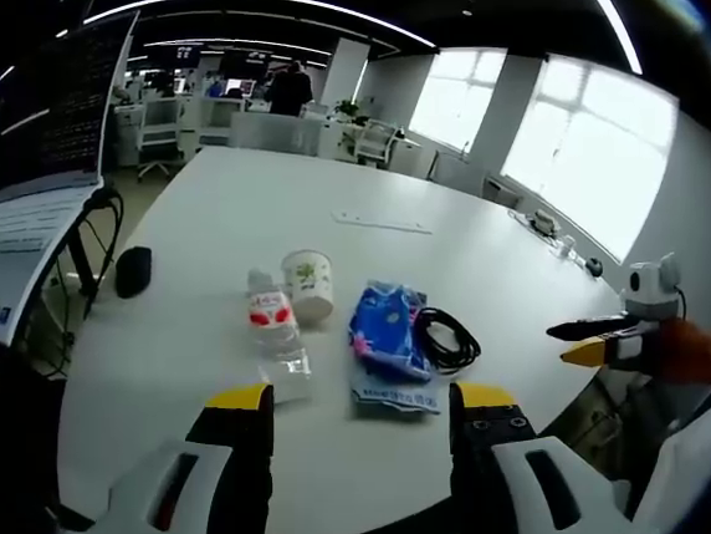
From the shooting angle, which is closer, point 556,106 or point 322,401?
point 322,401

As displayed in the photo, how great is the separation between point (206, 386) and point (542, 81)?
3648 millimetres

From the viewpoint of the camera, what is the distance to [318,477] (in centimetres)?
18.2

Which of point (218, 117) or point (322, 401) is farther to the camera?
point (218, 117)

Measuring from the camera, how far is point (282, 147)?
1.055 metres

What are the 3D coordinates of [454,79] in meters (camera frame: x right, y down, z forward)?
(1.554, -3.017, 3.197)

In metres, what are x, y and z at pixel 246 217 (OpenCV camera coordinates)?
(-0.229, -0.105, 0.513)

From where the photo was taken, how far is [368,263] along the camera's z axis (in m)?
0.497

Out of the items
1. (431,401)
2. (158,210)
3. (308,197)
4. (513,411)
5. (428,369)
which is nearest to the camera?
(513,411)

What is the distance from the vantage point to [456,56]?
306.1 cm

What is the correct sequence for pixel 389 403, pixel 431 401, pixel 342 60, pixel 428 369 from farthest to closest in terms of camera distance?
pixel 342 60 > pixel 428 369 > pixel 431 401 > pixel 389 403

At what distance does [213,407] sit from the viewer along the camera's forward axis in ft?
0.258

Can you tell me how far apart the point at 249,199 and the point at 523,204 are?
2.800 metres

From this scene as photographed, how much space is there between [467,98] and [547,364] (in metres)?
3.953

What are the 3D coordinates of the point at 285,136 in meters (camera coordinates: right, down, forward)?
(-0.316, -0.584, 1.045)

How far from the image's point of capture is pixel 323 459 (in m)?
0.199

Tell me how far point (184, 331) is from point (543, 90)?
356.4cm

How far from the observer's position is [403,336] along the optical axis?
31.2cm

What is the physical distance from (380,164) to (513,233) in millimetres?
2716

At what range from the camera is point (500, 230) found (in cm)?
102.1

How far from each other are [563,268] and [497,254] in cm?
56.8

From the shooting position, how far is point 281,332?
25.7cm

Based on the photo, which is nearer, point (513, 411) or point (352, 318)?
point (513, 411)
